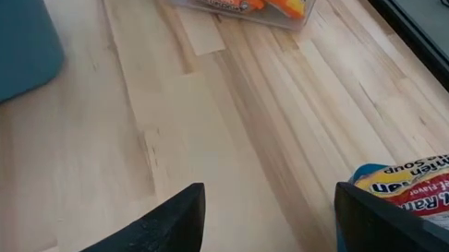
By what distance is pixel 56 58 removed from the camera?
1.200 feet

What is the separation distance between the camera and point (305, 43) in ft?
1.373

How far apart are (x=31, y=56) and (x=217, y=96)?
200 millimetres

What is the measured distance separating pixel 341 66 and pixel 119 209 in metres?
0.321

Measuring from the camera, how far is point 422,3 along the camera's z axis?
188.1 cm

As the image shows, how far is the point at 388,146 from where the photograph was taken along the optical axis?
13.03 inches

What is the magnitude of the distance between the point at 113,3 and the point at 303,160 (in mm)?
350

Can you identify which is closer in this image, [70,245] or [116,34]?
[70,245]

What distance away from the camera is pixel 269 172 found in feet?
1.017

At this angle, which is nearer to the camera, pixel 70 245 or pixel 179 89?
pixel 70 245

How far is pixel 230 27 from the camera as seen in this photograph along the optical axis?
43.1cm

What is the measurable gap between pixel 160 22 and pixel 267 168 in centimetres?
26.0

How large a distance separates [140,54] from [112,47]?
0.129 feet

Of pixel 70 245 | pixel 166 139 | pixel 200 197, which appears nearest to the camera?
pixel 200 197

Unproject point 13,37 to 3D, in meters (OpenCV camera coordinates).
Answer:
(-0.201, -0.084, 0.304)

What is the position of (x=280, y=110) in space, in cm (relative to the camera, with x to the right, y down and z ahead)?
(6.7, -1.8, 35.5)

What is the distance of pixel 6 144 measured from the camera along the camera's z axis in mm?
324

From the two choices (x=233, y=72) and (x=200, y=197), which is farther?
(x=233, y=72)

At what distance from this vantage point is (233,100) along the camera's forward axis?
0.362 meters

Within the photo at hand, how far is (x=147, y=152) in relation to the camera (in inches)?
12.62

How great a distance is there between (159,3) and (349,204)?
437 mm

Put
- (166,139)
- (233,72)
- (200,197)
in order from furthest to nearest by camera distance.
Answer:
(233,72), (166,139), (200,197)

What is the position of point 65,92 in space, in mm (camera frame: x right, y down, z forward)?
(-182, -38, 362)
